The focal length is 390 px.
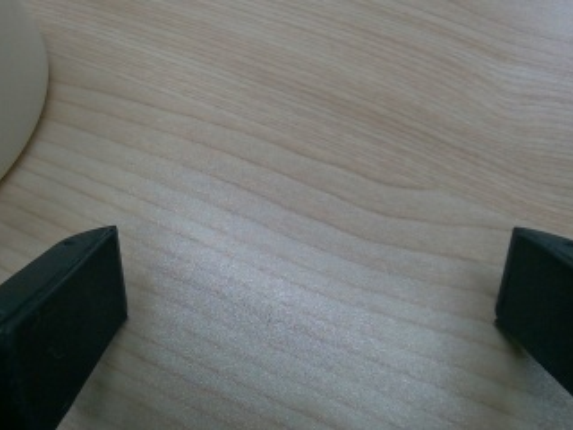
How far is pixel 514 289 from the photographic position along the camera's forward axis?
9.2 cm

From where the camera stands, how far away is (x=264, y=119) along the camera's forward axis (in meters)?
0.14

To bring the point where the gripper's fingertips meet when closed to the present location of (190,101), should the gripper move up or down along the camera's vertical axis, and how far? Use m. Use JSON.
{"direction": "up", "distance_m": 0.050}

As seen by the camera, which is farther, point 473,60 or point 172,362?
point 473,60

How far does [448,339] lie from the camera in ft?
0.35

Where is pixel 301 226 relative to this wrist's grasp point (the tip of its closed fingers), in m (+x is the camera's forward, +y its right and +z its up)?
(0.012, -0.001, 0.003)

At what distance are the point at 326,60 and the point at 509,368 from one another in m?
0.12

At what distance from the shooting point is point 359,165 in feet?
0.44

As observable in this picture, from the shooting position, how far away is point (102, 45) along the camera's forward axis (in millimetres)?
161

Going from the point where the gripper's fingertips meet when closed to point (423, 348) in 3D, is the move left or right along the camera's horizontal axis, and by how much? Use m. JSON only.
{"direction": "right", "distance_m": 0.032}

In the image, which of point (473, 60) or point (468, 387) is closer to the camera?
point (468, 387)

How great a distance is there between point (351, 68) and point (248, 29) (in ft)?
0.16

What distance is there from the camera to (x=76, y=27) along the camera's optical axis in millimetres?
166

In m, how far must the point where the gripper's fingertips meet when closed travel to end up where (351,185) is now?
0.03

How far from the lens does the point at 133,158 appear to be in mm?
137

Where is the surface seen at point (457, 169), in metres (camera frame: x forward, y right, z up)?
(0.135, 0.058, 0.016)

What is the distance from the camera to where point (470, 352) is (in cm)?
10.6

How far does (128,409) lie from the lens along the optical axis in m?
0.10

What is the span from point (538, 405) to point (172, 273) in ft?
0.34

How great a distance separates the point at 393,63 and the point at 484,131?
4.5 centimetres

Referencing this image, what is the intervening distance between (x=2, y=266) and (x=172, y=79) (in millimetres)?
89

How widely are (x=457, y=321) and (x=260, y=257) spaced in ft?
0.20

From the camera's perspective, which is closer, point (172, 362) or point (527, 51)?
point (172, 362)

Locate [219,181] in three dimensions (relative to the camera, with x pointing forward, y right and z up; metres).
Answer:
(0.132, -0.023, 0.011)

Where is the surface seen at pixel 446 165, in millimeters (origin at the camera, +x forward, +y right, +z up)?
(135, 55, 17)
